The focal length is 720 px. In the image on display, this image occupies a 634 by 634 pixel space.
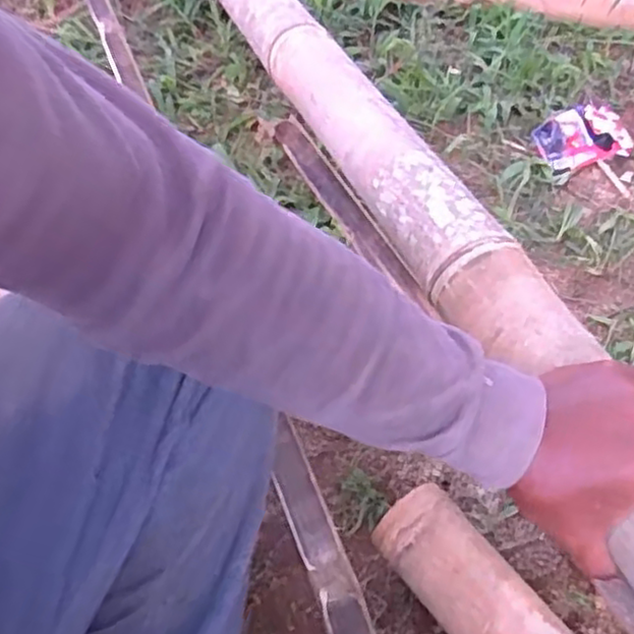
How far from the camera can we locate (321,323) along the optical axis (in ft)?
1.12

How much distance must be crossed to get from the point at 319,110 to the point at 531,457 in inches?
16.99

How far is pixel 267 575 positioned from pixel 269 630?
46 mm

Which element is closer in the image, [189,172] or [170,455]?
[189,172]

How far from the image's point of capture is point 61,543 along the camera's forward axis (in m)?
0.41

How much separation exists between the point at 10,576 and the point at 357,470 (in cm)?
32.3

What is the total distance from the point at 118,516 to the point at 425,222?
298mm

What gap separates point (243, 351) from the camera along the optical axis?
1.150 feet

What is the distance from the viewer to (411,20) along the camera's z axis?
1.09m

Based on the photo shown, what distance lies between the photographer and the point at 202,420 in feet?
1.51

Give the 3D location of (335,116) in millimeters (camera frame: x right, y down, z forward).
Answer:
(21, -182, 664)

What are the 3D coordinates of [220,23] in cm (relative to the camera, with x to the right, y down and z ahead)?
(-13.7, -44.4, 113.9)

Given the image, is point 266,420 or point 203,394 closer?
point 203,394

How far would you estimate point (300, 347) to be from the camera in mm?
346

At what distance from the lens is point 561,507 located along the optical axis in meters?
0.38

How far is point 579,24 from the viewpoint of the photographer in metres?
1.02

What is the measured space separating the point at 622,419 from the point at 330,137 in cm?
40.7

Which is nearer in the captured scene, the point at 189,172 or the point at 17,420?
the point at 189,172

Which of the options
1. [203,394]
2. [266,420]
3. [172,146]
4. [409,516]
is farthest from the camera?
[409,516]

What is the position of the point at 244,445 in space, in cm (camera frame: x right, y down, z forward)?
(-4.4, 8.5, 49.0)

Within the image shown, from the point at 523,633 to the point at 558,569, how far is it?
0.328ft

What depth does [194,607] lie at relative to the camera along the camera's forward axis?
45.9cm

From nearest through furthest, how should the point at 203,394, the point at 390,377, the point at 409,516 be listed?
the point at 390,377, the point at 203,394, the point at 409,516
